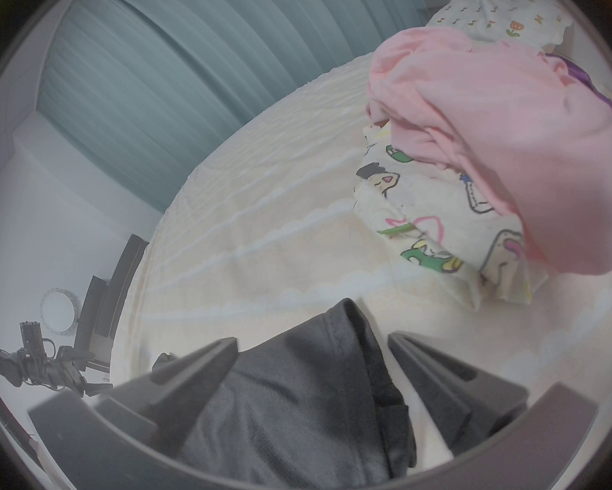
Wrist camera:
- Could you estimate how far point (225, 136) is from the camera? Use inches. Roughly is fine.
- 49 in
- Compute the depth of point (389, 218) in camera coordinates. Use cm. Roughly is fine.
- 10 cm
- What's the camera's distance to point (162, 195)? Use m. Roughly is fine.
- 1.72 m
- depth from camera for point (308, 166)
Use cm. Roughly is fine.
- 23 cm
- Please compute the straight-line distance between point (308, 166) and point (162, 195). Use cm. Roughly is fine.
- 231 cm
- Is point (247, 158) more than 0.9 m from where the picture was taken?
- nope
